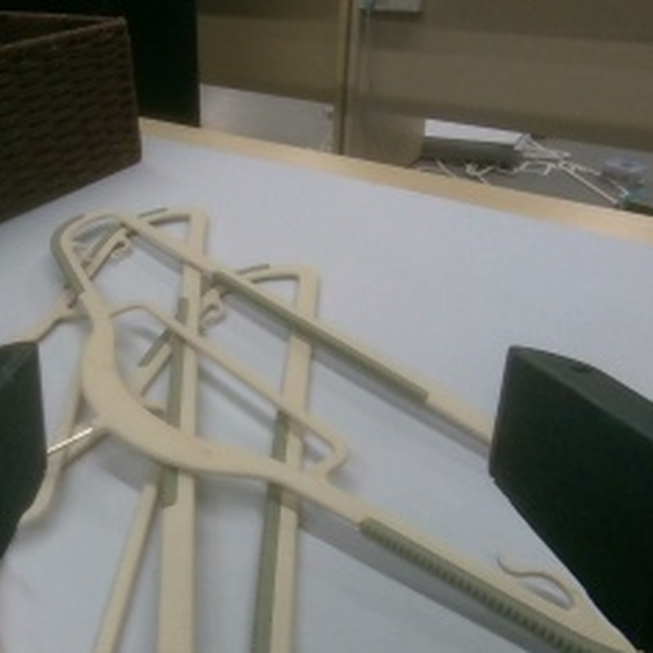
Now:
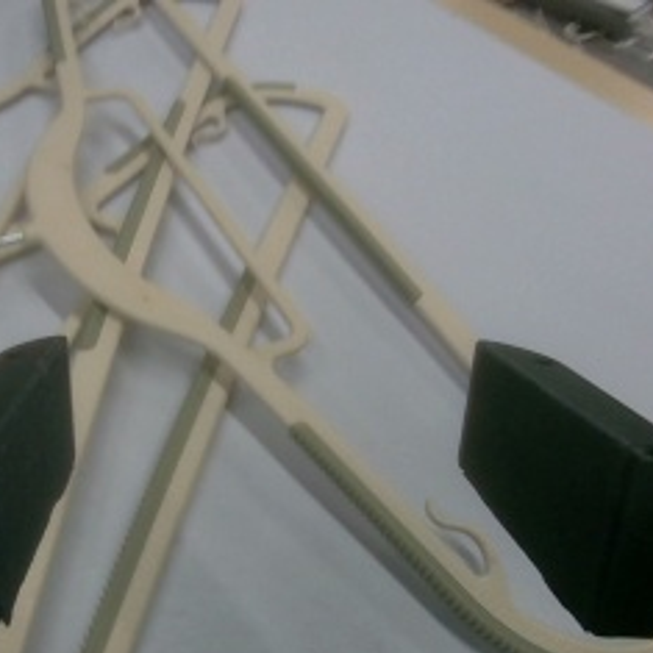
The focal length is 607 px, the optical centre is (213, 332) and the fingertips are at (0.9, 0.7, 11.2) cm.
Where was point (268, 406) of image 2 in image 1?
[334, 511]
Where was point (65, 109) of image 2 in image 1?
[96, 325]
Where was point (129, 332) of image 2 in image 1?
[199, 484]
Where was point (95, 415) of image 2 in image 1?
[193, 562]
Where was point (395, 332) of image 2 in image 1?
[418, 429]
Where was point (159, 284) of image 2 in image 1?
[213, 440]
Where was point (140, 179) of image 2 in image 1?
[170, 363]
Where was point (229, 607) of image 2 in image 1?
out of view
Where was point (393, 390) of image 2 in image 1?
[433, 475]
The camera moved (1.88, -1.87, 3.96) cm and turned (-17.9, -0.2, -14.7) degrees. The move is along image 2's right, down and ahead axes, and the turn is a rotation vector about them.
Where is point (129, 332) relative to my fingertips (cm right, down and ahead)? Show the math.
In image 1: (199, 484)
Lens distortion: small
Corrected for the turn = (199, 484) rotated by (17.9, 0.2, 14.7) degrees = (188, 285)
Shift in x = 188 - 129 = 59 px
Pixels from centre = 188 - 213 = -25 px
Depth = (focal length * move right - pixels from centre * move ahead) / shift = (607 * 1.88 - (-25) * 3.96) / 59 = (1141.16 - (-99)) / 59 = 1240.16 / 59 = 21.0 cm
Right of the camera = (x - centre x) * depth / focal length = (129 - 213) * 21.0 / 607 = -2.9 cm
Down from the camera = (y - centre y) * depth / focal length = (332 - 332) * 21.0 / 607 = 0.0 cm
From the fingertips = (right, down, depth) - fingertips = (-2.9, 0.0, 21.0) - (0.9, 0.7, 11.2) = (-3.8, -0.7, 9.8) cm
If I closed now, would that point be between the fingertips? no
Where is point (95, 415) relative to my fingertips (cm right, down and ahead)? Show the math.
In image 1: (193, 562)
Lens distortion: small
Corrected for the turn = (193, 562) rotated by (17.9, 0.2, 14.7) degrees = (166, 353)
Shift in x = 166 - 95 = 71 px
Pixels from centre = 166 - 213 = -47 px
Depth = (focal length * move right - pixels from centre * move ahead) / shift = (607 * 1.88 - (-47) * 3.96) / 71 = (1141.16 - (-186.12)) / 71 = 1327.28 / 71 = 18.7 cm
Right of the camera = (x - centre x) * depth / focal length = (95 - 213) * 18.7 / 607 = -3.6 cm
Down from the camera = (y - centre y) * depth / focal length = (415 - 332) * 18.7 / 607 = 2.6 cm
From the fingertips = (right, down, depth) - fingertips = (-3.6, 2.6, 18.7) - (0.9, 0.7, 11.2) = (-4.5, 1.9, 7.5) cm
If I closed now, would that point be between the fingertips? no
